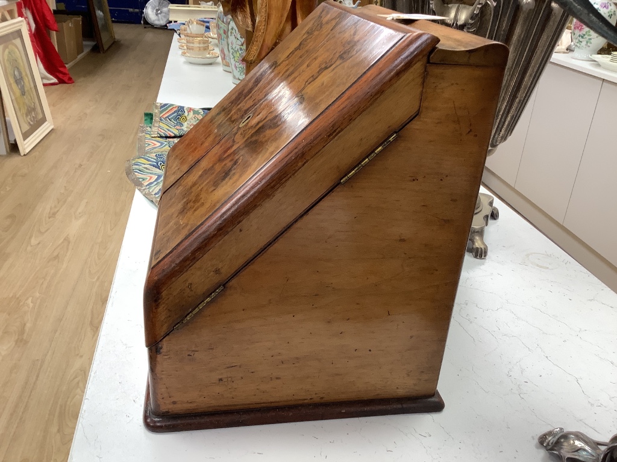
The patterned ceramic vase located at (236, 53) lies at roughly 8.8 feet from the camera.
Of the spot at pixel (317, 270) and the spot at pixel (552, 171), nearest the camera position is the spot at pixel (317, 270).
The camera depth at the spot at pixel (280, 331) is 5.0 feet.
Measured point to point, the patterned ceramic vase located at (236, 53) and the spot at pixel (280, 331) are 4.7 feet apart.
The depth of the spot at pixel (490, 83) is 4.7 feet.
The segment joining the spot at pixel (317, 270) and the spot at pixel (552, 171) has a length of 6.7 feet.
